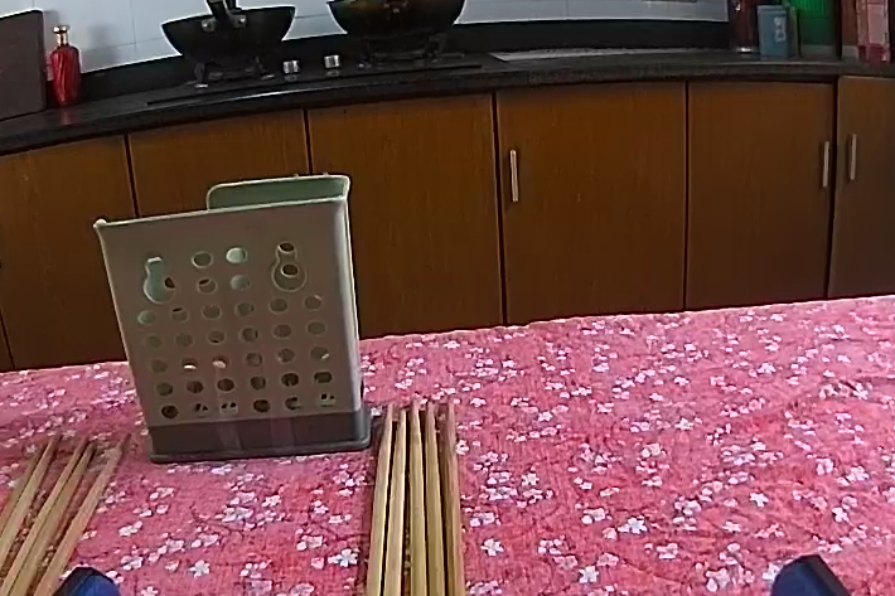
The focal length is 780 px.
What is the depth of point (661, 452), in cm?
40.8
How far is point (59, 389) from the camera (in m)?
0.52
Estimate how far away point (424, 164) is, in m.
1.56
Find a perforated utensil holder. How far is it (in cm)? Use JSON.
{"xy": [236, 304], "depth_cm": 39.6}
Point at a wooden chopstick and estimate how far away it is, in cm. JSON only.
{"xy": [376, 537], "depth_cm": 34.8}
